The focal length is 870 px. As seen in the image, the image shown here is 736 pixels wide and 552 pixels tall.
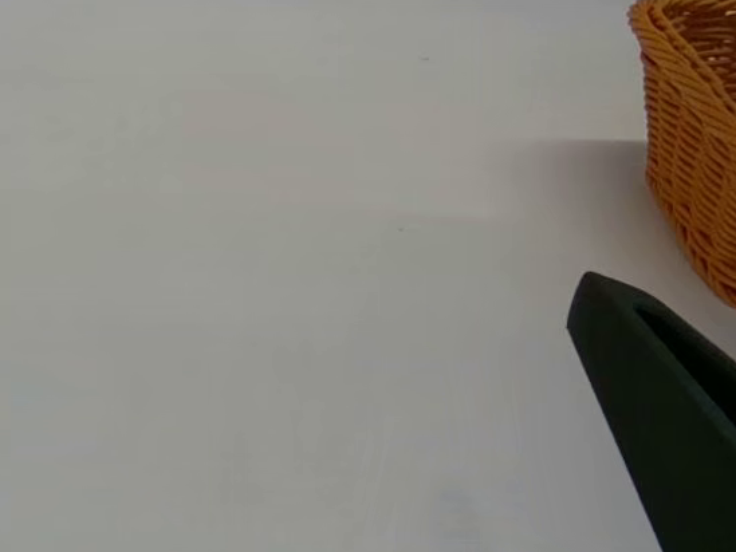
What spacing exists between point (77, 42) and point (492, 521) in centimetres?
42.2

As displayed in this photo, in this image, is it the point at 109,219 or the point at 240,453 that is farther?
the point at 109,219

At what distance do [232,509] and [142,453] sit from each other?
0.043m

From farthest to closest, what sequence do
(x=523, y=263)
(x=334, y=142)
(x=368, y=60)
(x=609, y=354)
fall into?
(x=368, y=60), (x=334, y=142), (x=523, y=263), (x=609, y=354)

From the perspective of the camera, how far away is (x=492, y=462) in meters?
0.355

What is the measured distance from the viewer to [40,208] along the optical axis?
433mm

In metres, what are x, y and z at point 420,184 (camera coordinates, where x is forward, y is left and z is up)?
(0.498, -0.026, 0.050)

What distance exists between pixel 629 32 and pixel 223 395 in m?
0.462

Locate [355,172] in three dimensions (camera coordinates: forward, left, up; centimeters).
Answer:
(49.9, 1.0, 5.8)

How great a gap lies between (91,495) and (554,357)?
21.4 cm

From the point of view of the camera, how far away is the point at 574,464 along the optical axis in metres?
0.362

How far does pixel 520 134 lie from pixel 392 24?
0.505 feet

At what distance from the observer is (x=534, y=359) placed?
0.405m

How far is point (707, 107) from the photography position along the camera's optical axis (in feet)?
1.374

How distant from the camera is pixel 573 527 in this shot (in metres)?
0.337

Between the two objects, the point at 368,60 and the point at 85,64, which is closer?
the point at 85,64

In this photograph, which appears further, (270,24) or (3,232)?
(270,24)

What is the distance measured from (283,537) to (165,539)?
4.3cm

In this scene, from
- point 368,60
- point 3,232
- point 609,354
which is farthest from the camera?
point 368,60

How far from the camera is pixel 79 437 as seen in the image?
0.327 metres

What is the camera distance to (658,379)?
0.108 metres

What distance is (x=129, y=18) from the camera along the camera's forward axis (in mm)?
606

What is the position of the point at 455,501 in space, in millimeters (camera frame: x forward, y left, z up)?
(337, -32, -86)
